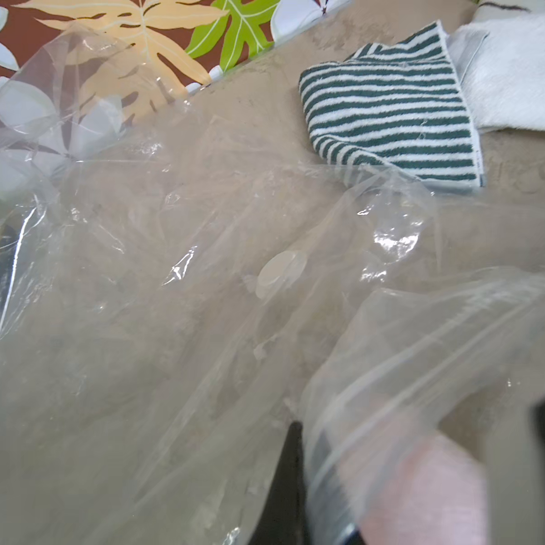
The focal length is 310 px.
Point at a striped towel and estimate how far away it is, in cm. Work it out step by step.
Pixel: (382, 103)
Endpoints: (314, 149), (463, 102)
Apparent span = sqrt((463 - 314)^2 + (149 - 102)^2) = 156 px
Real span ≈ 18.3 cm
Distance = focal length * real span / apparent span = 310 * 18.3 / 156 = 36.4 cm
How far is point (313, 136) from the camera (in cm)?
38.8
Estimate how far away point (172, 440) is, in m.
0.277
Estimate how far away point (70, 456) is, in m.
0.280
